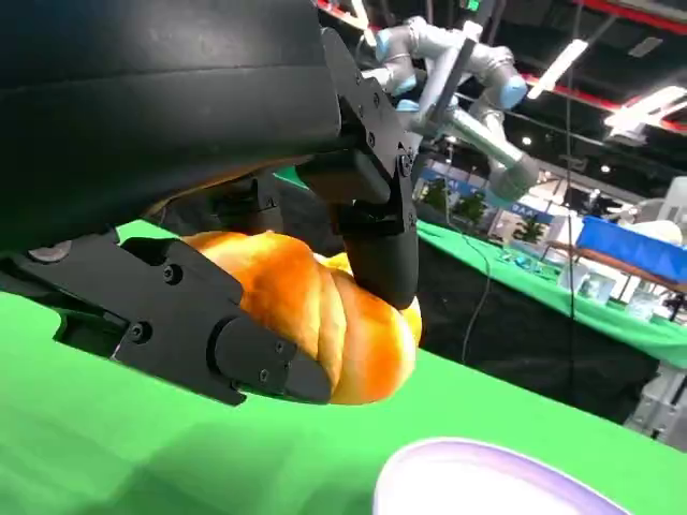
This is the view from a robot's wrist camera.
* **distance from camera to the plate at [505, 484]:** 0.26 meters
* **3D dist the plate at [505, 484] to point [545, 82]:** 6.47 meters
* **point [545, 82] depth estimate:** 5.64 meters
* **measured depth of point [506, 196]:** 1.61 meters
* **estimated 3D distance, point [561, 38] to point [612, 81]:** 0.85 meters
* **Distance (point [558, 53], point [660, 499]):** 6.35 meters
